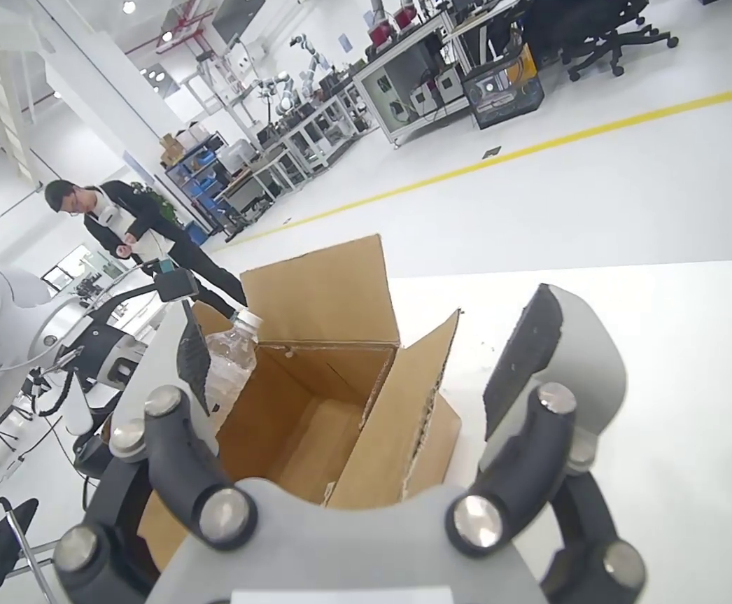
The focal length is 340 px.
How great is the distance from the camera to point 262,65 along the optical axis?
561.2 centimetres

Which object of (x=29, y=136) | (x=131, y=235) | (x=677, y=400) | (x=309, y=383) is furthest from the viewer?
(x=29, y=136)

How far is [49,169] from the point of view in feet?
16.670

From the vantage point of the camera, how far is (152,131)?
4.275 m

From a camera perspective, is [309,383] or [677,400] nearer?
[677,400]

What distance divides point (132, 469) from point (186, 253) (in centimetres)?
243.0

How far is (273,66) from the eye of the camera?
5571 mm

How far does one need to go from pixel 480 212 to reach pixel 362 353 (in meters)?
1.721

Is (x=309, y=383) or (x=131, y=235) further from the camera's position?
(x=131, y=235)

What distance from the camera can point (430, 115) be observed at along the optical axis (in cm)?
326.8

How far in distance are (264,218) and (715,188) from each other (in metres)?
4.938

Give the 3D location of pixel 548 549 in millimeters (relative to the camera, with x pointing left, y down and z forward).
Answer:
(-163, 223, 297)

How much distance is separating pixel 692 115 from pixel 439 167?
1.578 m

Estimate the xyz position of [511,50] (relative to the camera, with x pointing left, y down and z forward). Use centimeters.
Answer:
(-108.9, -189.0, 237.2)

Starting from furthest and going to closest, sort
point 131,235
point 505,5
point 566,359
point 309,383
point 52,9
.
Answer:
point 52,9 > point 505,5 > point 131,235 > point 309,383 > point 566,359

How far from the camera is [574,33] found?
2.117m

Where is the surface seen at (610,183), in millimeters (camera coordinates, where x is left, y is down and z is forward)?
(-1087, -525, 1438)

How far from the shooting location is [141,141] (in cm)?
420.6

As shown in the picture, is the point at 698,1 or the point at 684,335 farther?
the point at 698,1

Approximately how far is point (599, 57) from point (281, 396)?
3054 mm

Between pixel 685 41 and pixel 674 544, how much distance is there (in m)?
3.026

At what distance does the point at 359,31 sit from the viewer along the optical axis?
474.3 centimetres

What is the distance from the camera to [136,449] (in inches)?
3.04
